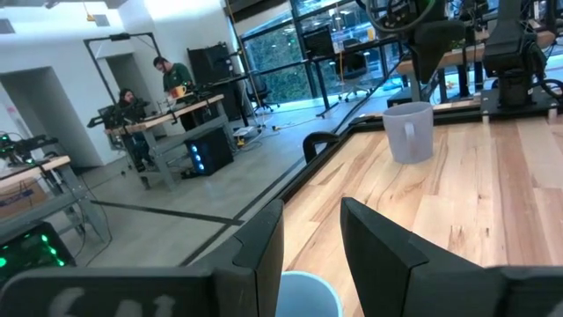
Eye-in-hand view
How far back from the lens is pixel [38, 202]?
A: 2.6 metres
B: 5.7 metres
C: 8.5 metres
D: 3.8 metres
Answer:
A: 2.6 metres
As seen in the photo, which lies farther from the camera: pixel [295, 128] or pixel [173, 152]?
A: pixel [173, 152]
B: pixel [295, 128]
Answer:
B: pixel [295, 128]
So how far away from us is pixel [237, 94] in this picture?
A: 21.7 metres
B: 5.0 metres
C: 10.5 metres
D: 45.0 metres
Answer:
B: 5.0 metres
